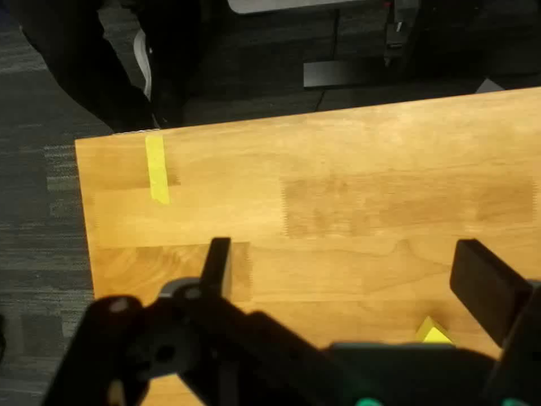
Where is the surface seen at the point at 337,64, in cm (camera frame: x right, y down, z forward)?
(19.2, -40.0, 119.5)

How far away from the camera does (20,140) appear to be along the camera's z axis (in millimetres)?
1503

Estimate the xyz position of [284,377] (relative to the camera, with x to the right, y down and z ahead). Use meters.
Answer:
(0.003, 0.033, 0.078)

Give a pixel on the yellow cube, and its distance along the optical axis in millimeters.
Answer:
(434,334), 445 millimeters

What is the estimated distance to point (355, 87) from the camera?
1.207 meters

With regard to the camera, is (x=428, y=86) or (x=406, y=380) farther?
(x=428, y=86)

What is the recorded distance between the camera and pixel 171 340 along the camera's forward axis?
11.2cm

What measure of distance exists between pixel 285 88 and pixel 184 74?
305mm

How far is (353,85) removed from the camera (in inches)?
47.11

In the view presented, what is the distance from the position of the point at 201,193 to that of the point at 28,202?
128.7 centimetres

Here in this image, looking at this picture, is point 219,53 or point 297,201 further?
point 219,53

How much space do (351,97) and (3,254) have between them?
1402 mm

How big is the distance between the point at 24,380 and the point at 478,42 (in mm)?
1951

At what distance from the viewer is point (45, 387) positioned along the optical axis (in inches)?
62.38

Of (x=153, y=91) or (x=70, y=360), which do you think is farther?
(x=153, y=91)

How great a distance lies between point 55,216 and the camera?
59.07 inches

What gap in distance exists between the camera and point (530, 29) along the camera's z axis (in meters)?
1.086

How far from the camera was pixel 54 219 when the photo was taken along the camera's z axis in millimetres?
1503
